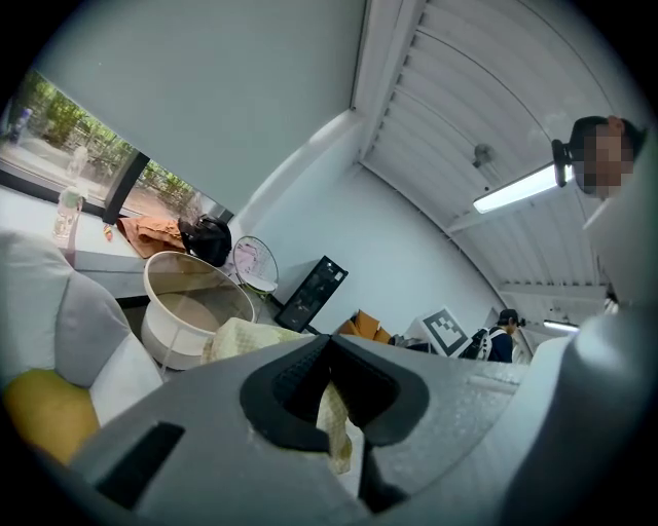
Question: Which is farther from the spot the photo was taken from, the surface at 429,141 or the surface at 207,198? Tell me briefly.
Answer: The surface at 429,141 is farther.

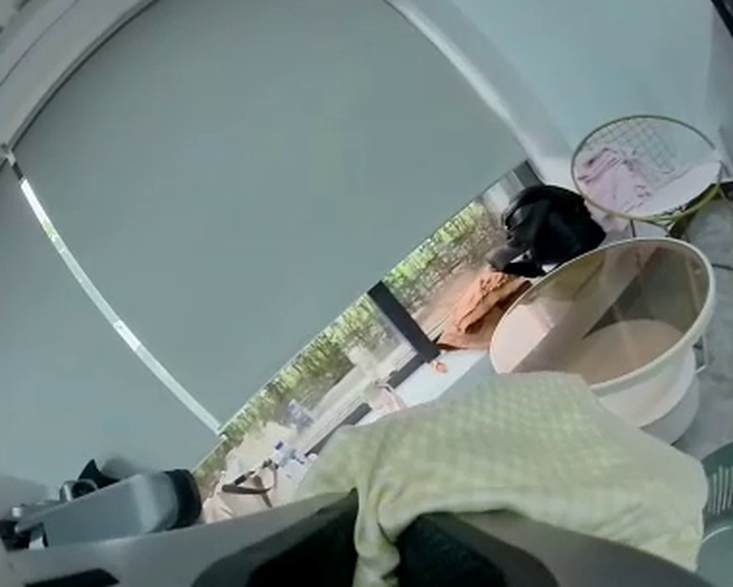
Question: Which is farther from the spot the photo was taken from, the surface at 311,292 or the surface at 475,230? Tell me briefly.
Answer: The surface at 475,230 is farther.

